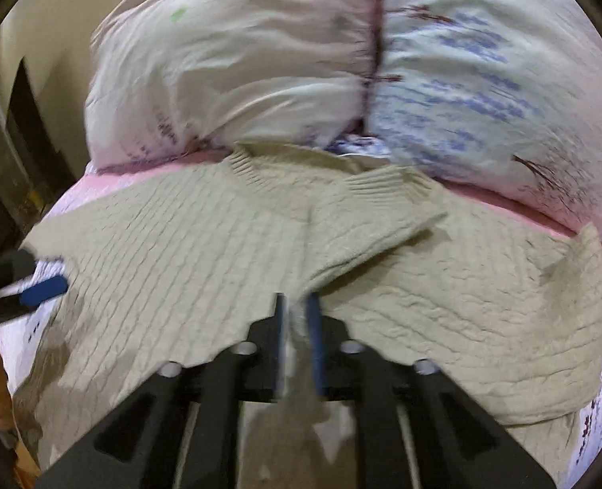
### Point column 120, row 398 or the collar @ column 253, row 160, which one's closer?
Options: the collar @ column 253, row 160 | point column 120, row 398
point column 120, row 398

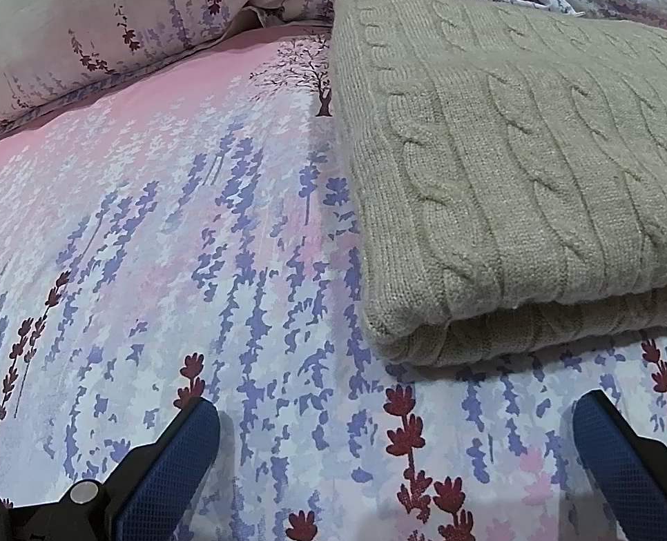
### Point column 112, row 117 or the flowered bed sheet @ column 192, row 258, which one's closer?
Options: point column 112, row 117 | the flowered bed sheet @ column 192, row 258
the flowered bed sheet @ column 192, row 258

